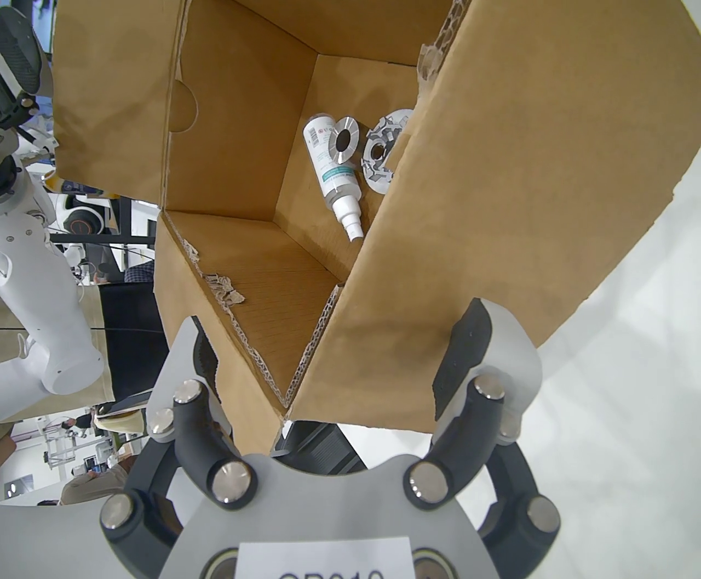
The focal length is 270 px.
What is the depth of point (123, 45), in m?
0.226
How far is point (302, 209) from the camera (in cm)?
36.4
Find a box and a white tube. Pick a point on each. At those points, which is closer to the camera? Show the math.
Box: at (278, 300), depth ~ 24.3 cm
White tube: at (342, 193), depth ~ 27.1 cm
Depths: 24.3 < 27.1
Closer: box
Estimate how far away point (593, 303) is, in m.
0.168
